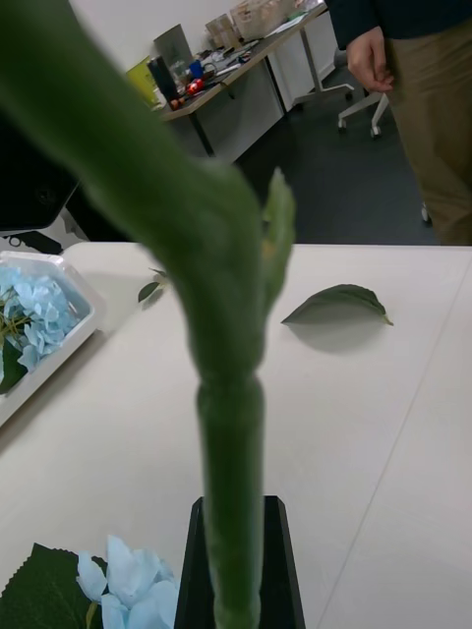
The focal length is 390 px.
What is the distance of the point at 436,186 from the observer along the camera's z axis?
869mm

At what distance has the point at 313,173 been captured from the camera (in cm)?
235.8

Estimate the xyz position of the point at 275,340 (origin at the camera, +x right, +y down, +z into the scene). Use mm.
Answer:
(47, 26, 407)

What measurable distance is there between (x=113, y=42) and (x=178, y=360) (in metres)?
2.375

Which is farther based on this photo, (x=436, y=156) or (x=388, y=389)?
(x=436, y=156)

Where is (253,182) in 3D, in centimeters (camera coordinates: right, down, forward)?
(15.3, -91.7, 264.8)

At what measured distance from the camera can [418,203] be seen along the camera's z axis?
170.3 cm

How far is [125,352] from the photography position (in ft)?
1.690

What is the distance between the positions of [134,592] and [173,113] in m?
2.075

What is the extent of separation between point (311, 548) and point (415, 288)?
252 mm

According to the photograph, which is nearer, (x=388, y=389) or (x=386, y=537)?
(x=386, y=537)

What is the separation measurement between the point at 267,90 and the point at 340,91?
579 millimetres

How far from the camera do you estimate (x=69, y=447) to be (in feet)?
1.398

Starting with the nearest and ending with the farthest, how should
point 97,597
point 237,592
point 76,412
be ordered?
point 237,592, point 97,597, point 76,412

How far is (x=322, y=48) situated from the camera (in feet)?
10.860

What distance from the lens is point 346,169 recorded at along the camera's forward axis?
2.213 metres

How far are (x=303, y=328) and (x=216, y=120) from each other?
2.799m

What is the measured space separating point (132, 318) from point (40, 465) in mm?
226

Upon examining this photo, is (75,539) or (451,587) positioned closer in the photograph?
(451,587)

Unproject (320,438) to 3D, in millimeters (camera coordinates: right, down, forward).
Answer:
(71, 98, 306)

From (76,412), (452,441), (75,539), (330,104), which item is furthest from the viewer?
(330,104)

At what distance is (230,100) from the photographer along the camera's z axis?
9.325 feet

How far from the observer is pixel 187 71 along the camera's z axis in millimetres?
2185
